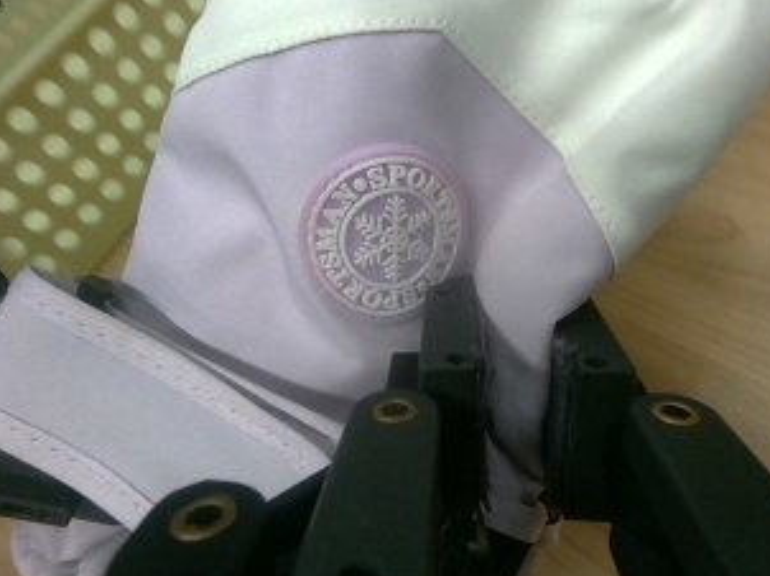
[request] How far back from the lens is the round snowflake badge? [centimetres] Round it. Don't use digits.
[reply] nine centimetres
